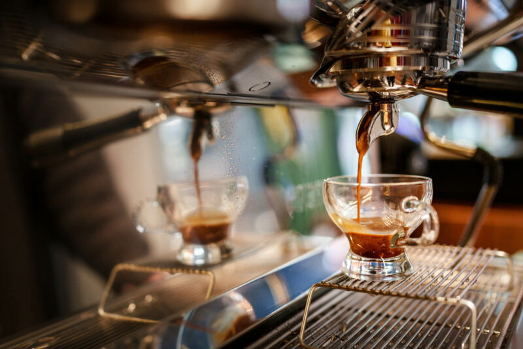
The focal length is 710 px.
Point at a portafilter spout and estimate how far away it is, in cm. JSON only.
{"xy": [376, 124], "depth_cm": 41.3}
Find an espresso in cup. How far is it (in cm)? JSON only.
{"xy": [370, 236], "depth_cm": 41.6}
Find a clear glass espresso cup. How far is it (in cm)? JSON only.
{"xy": [382, 221], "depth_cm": 41.8}
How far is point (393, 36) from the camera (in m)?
0.38
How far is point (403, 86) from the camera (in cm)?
39.6
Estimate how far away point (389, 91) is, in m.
0.40
